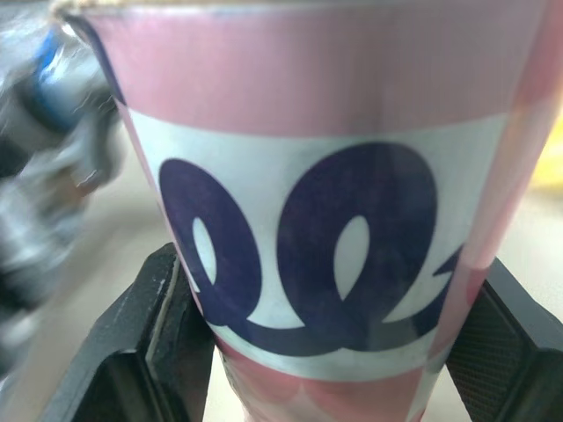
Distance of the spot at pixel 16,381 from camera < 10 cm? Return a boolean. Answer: False
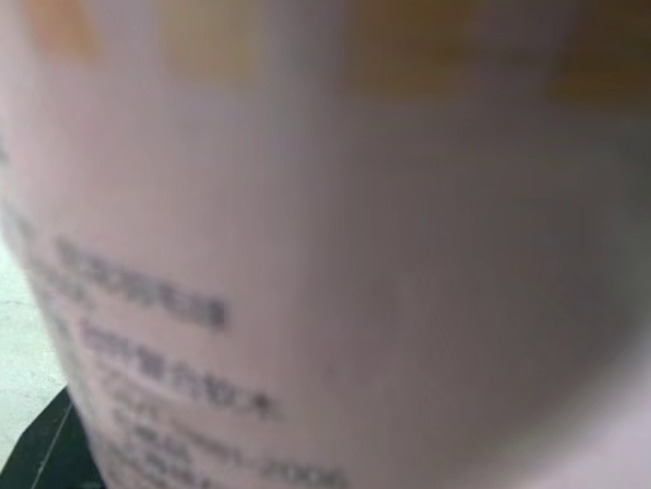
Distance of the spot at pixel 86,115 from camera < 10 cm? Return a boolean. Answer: True
